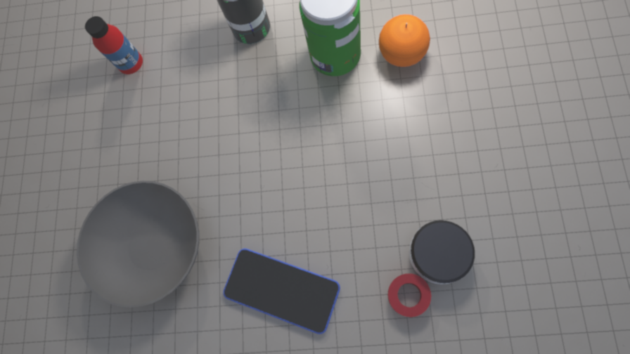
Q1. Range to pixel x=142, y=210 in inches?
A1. 28.2 inches

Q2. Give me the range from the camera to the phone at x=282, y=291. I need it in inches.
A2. 26.0 inches

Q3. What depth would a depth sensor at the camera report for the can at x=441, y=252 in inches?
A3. 24.7 inches

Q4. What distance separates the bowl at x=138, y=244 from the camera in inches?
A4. 27.8 inches

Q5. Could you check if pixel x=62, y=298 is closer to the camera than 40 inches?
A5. yes

